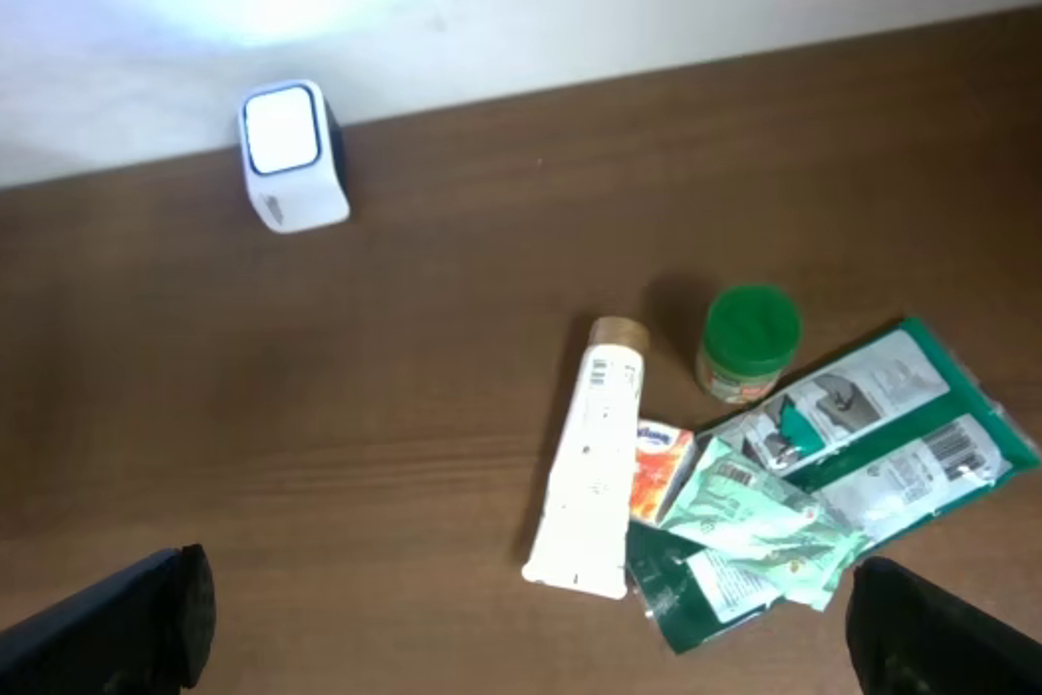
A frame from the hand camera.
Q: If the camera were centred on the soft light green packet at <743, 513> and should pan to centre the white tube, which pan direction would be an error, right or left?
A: right
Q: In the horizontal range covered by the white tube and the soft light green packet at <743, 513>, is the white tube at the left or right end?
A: left
